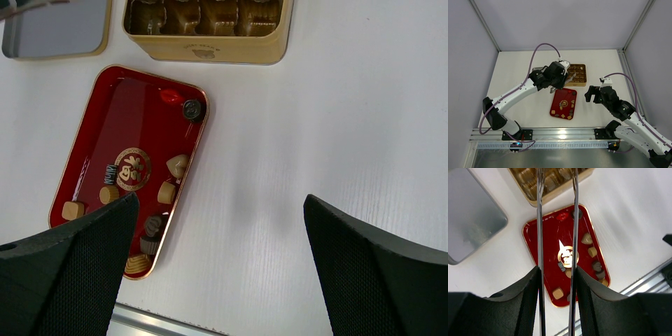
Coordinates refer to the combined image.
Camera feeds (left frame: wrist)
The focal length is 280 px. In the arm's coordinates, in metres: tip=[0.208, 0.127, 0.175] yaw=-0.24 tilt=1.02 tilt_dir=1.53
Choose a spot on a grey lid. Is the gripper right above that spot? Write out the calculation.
Grey lid: at (56, 28)
Spot straight below the gripper: (266, 200)
Error right in the picture ≈ -0.311 m
Error up in the picture ≈ 0.253 m
Picture right, in the arm's axes = (cos(yaw), sin(yaw)) = (cos(-0.24), sin(-0.24)) = (0.971, -0.238)
Picture up, in the arm's axes = (-sin(yaw), cos(yaw)) = (0.238, 0.971)
Move = error right × picture right + error up × picture up = -0.311 × (0.971, -0.238) + 0.253 × (0.238, 0.971) = (-0.242, 0.320) m
Target = tip + move = (0.208, 0.127) + (-0.242, 0.320) = (-0.034, 0.447) m
Length of the move = √((-0.242)² + 0.320²) = 0.401 m
Lined up (within 0.02 m)? 0.401 ≥ 0.02, so no
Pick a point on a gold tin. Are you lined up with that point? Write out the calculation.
Gold tin: at (210, 45)
Spot straight below the gripper: (266, 200)
Error right in the picture ≈ -0.052 m
Error up in the picture ≈ 0.165 m
Picture right, in the arm's axes = (cos(yaw), sin(yaw)) = (cos(-0.24), sin(-0.24)) = (0.971, -0.238)
Picture up, in the arm's axes = (-sin(yaw), cos(yaw)) = (0.238, 0.971)
Move = error right × picture right + error up × picture up = -0.052 × (0.971, -0.238) + 0.165 × (0.238, 0.971) = (-0.011, 0.173) m
Target = tip + move = (0.208, 0.127) + (-0.011, 0.173) = (0.197, 0.300) m
Length of the move = √((-0.011)² + 0.173²) = 0.173 m
Lined up (within 0.02 m)? 0.173 ≥ 0.02, so no
